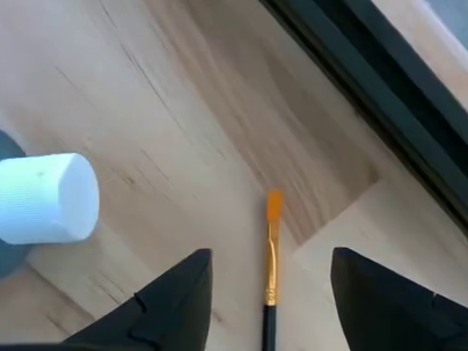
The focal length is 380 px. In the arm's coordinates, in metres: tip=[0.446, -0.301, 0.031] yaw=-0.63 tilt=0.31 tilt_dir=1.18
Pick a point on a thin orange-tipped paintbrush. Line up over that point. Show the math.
Thin orange-tipped paintbrush: pixel (273, 195)
Where the gripper would land: (280, 247)
Error right in the image ≈ -0.003 m
Error up in the image ≈ 0.020 m
Image right, in the arm's axes = (cos(yaw), sin(yaw)) = (cos(-0.63), sin(-0.63)) = (0.808, -0.589)
Image up, in the arm's axes = (-sin(yaw), cos(yaw)) = (0.589, 0.808)
Move = error right * image right + error up * image up = -0.003 * (0.808, -0.589) + 0.020 * (0.589, 0.808) = (0.009, 0.018) m
New position = tip + move = (0.446, -0.301) + (0.009, 0.018) = (0.455, -0.283) m
Distance to move = sqrt(0.009^2 + 0.018^2) = 0.02012 m
Lined up before the move (within 0.02 m)? 0.02012 >= 0.02, so no
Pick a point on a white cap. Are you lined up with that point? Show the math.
White cap: pixel (42, 195)
Where the gripper would land: (280, 247)
Error right in the image ≈ -0.068 m
Error up in the image ≈ 0.021 m
Image right, in the arm's axes = (cos(yaw), sin(yaw)) = (cos(-0.63), sin(-0.63)) = (0.808, -0.589)
Image up, in the arm's axes = (-sin(yaw), cos(yaw)) = (0.589, 0.808)
Move = error right * image right + error up * image up = -0.068 * (0.808, -0.589) + 0.021 * (0.589, 0.808) = (-0.043, 0.057) m
New position = tip + move = (0.446, -0.301) + (-0.043, 0.057) = (0.403, -0.244) m
Distance to move = sqrt((-0.043)^2 + 0.057^2) = 0.071 m
Lined up (within 0.02 m)? 0.071 >= 0.02, so no
